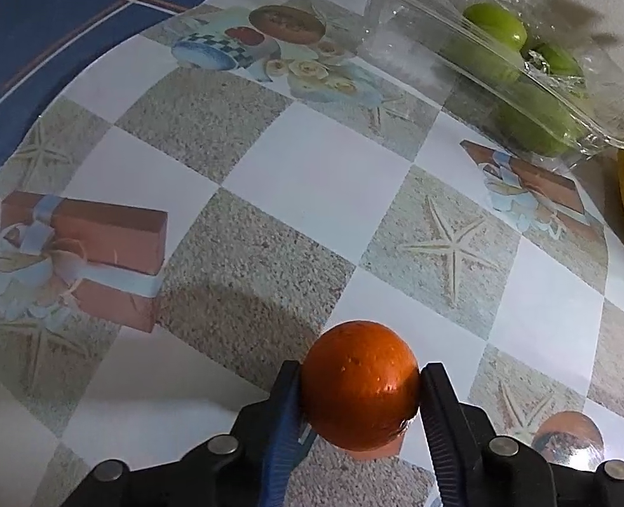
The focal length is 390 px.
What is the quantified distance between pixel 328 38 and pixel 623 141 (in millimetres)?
191

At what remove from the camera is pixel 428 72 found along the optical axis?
0.746 ft

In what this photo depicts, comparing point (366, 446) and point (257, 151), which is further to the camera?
point (257, 151)

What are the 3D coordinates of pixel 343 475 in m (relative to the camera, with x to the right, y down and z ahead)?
(0.010, 0.080, 0.125)

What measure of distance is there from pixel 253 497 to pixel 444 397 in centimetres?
5.3

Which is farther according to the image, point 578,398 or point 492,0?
point 492,0

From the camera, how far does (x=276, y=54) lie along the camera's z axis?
0.21 metres

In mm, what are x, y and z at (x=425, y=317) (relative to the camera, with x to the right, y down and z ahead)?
(46, 26, 154)

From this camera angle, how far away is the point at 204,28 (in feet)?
0.69

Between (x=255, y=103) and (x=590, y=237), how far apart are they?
0.673 ft

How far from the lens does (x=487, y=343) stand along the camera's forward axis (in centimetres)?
15.4

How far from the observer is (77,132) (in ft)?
0.53

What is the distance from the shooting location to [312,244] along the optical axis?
158 millimetres

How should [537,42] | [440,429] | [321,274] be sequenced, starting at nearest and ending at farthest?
[440,429]
[321,274]
[537,42]

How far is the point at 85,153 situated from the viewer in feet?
0.52

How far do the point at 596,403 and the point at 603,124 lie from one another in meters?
0.15

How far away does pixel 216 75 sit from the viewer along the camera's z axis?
18.8cm

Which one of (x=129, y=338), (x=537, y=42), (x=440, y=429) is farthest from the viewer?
(x=537, y=42)

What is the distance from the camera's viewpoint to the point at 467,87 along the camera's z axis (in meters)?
0.23

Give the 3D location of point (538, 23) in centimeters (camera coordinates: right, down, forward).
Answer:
(17.0, -18.5, 22.9)

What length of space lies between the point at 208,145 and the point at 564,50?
10.36 inches

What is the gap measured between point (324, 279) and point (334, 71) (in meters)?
0.13

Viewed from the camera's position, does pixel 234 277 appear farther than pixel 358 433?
Yes
